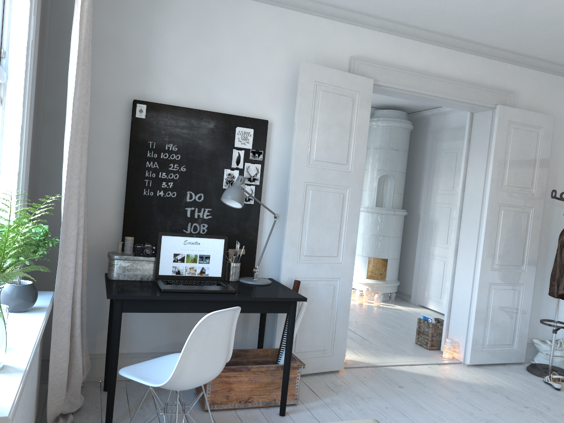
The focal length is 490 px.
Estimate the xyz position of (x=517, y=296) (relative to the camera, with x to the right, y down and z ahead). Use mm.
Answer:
(2186, 707, 4533)

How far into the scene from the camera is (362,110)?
380 cm

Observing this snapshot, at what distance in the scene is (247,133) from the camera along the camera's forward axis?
139 inches

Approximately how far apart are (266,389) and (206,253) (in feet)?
3.13

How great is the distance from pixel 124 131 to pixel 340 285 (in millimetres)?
1964

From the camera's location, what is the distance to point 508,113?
432 cm

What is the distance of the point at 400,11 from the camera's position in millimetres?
3644

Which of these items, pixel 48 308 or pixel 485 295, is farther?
pixel 485 295

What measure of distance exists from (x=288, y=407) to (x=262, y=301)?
78 cm

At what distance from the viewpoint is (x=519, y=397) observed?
376 centimetres

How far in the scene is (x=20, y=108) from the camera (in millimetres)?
2261

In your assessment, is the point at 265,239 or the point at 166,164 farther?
the point at 265,239

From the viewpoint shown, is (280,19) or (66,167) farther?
(280,19)

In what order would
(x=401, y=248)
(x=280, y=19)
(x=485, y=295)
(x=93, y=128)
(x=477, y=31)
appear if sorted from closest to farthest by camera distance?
(x=93, y=128) → (x=280, y=19) → (x=477, y=31) → (x=485, y=295) → (x=401, y=248)

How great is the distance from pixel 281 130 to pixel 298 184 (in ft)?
1.46

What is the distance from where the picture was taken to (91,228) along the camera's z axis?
325cm

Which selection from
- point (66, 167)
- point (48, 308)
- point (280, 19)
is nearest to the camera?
point (48, 308)

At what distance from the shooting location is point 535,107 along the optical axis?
4.54 metres

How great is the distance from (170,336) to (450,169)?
15.1 feet

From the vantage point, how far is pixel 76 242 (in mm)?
2498

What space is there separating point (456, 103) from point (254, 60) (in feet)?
6.12

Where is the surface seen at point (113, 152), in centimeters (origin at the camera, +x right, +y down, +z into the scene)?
(-113, -46, 326)

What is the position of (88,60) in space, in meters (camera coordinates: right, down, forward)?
(-1.01, -0.83, 2.54)
